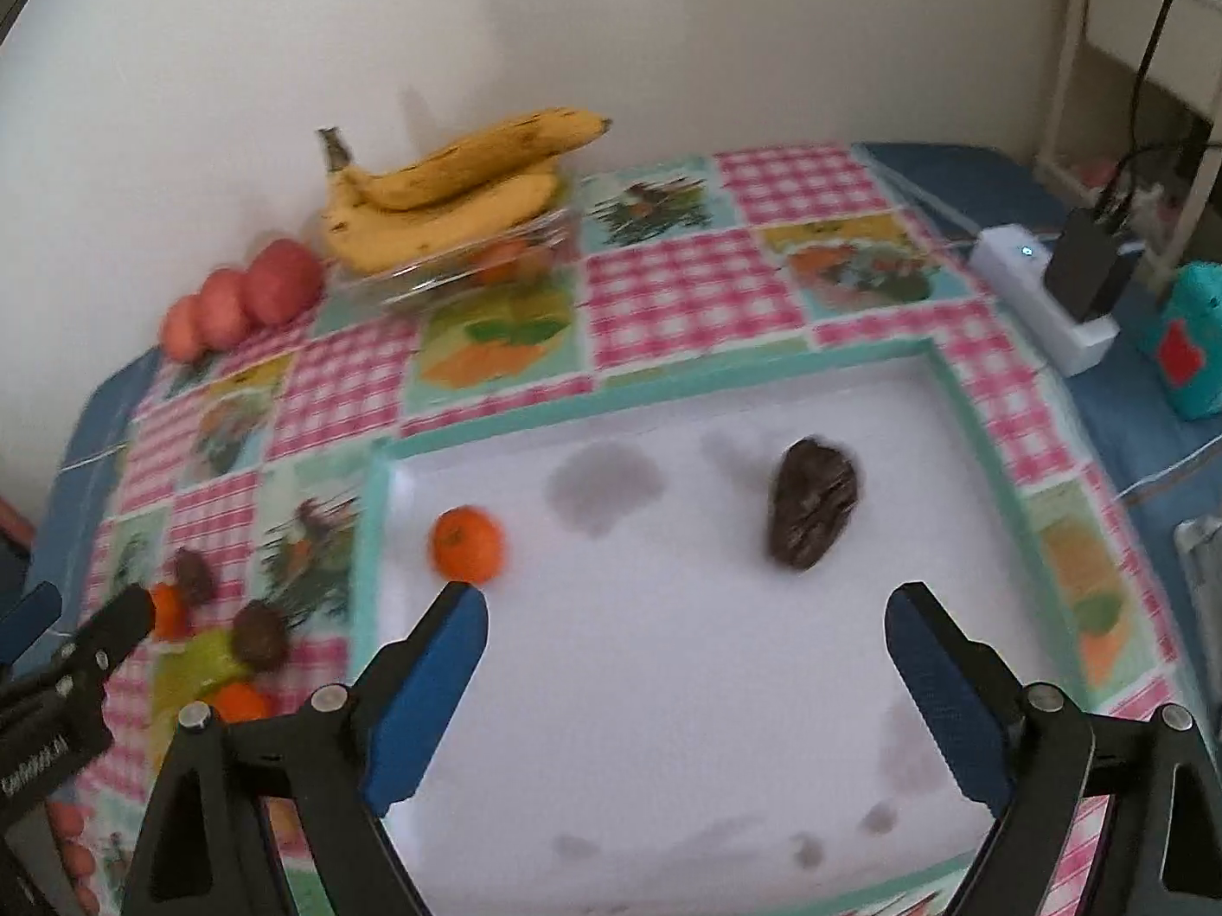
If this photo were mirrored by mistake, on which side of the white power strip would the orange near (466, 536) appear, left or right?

right

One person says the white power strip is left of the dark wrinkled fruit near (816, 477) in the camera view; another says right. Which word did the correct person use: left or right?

right

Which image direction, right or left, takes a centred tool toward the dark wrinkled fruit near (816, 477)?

right

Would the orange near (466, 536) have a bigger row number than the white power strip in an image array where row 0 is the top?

yes

